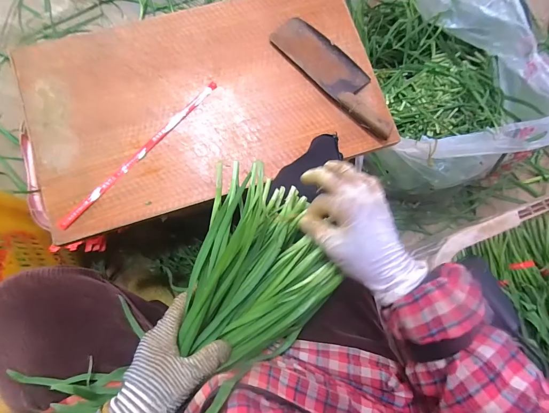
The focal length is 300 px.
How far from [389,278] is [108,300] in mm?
355

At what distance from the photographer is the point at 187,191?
499 millimetres

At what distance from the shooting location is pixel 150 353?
0.300 metres

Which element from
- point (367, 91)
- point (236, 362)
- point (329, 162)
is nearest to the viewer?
point (236, 362)

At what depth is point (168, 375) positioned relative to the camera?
0.289 meters

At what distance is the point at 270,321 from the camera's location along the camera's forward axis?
0.328 metres

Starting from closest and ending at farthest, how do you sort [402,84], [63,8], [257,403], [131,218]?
[257,403]
[131,218]
[402,84]
[63,8]

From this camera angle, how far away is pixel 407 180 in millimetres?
697

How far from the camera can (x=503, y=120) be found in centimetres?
76.0

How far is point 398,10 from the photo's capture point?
78.9 centimetres

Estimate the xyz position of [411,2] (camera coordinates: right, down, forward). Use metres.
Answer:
(0.340, -0.504, 0.741)

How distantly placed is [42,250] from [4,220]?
0.298ft

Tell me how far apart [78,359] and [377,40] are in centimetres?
89.7

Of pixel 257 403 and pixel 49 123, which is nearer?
pixel 257 403

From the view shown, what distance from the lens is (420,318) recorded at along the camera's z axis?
0.849 feet

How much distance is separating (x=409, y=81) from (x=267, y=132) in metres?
0.474

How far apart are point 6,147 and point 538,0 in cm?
169.9

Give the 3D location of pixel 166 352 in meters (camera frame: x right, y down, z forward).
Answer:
(-0.109, 0.147, 0.301)

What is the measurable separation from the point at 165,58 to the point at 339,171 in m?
0.395

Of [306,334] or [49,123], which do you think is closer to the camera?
[306,334]

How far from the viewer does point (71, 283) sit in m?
0.385

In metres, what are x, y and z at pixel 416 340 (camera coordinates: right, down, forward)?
(0.125, 0.117, 0.262)

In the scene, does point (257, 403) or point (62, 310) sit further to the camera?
point (62, 310)
